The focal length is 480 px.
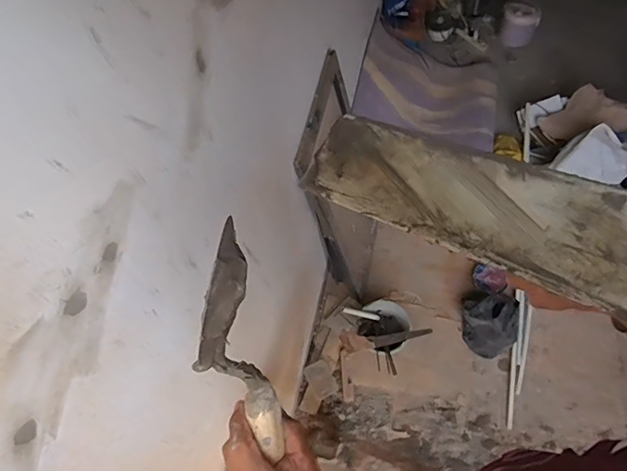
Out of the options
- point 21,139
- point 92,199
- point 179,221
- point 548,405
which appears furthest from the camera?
point 548,405

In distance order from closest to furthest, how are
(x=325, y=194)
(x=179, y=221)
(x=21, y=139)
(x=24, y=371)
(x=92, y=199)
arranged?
(x=325, y=194)
(x=21, y=139)
(x=24, y=371)
(x=92, y=199)
(x=179, y=221)

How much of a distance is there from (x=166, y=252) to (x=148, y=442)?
1.170ft

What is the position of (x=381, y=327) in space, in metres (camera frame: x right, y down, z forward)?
(0.340, 0.452, 2.356)

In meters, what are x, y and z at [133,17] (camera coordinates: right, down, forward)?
(-0.244, -0.297, 0.675)

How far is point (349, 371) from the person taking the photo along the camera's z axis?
2.466m

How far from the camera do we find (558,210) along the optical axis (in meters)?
0.342

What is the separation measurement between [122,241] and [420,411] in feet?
6.422

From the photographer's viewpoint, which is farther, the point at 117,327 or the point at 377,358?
the point at 377,358

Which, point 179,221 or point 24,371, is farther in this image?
point 179,221

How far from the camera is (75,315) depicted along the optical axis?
656 mm

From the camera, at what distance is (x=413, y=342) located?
2.480 metres

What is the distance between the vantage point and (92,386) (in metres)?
0.722

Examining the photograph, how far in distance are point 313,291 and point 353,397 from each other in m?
0.565

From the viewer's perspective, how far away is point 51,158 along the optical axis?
1.886 feet

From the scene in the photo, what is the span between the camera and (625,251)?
32.3cm

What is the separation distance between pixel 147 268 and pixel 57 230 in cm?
21.8

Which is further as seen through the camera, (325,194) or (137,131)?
(137,131)

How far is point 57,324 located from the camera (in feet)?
2.061

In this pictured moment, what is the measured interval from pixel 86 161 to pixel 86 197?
0.047m

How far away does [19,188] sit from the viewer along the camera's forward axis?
53.8cm

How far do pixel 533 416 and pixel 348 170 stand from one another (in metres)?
2.310

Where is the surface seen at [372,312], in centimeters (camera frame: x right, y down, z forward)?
(30.7, 39.8, 247.5)
